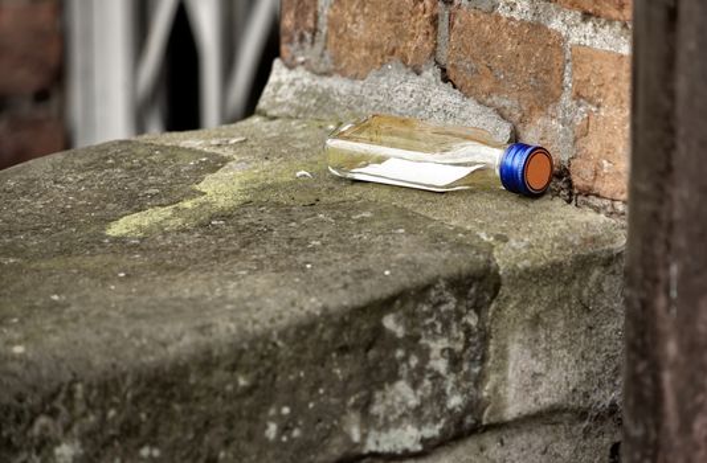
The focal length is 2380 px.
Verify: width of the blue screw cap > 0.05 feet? yes
